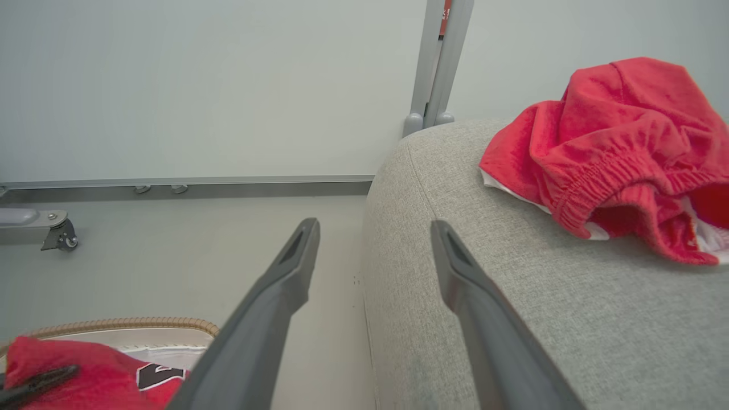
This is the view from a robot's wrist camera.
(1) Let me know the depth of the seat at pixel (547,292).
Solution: About 0.158 metres
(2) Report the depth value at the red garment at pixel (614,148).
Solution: About 0.146 metres
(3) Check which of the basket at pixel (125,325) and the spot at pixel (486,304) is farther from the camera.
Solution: The basket at pixel (125,325)
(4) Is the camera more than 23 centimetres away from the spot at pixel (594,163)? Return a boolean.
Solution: False
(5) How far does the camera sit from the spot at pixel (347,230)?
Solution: About 0.662 metres
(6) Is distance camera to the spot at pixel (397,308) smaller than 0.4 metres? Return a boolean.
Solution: True
